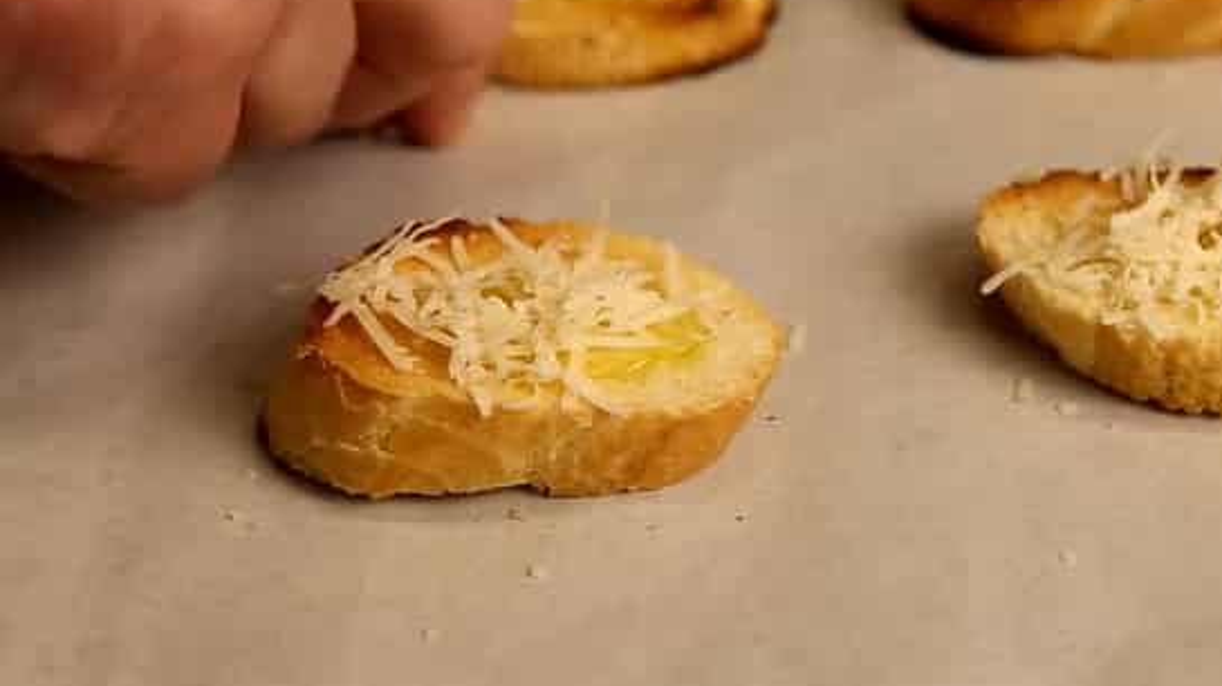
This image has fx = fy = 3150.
What's the camera depth reading for the shredded cheese pile near <1207, 243>?
[a] 20.2 in [b] 33.2 in
Answer: a
Distance of the spot at pixel <449, 550> from the lens?
[a] 18.7 in [b] 166.7 in [c] 80.4 in [d] 38.8 in
Answer: a
What's the camera's distance to the baguette slice near <537, 427>?
[a] 35.8 in [b] 18.8 in [c] 9.9 in
Answer: b
Between the spot at pixel <624, 106> and the spot at pixel <754, 445>, which is at greater depth?
[a] the spot at pixel <754, 445> [b] the spot at pixel <624, 106>
Answer: b
Is distance camera to the spot at pixel <110, 409> smaller than 50 in?
[a] Yes [b] No
Answer: a
